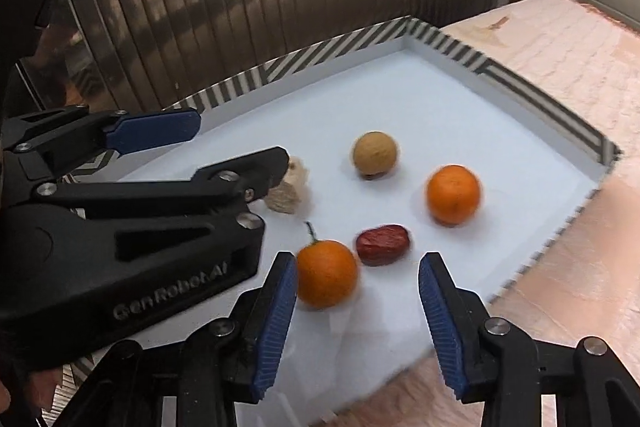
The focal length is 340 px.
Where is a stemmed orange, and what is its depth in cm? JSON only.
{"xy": [325, 272], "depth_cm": 14.1}
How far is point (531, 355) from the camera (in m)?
0.06
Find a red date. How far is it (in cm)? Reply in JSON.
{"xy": [382, 244], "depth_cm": 16.3}
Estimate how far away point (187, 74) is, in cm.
35.3
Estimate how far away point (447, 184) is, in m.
0.17
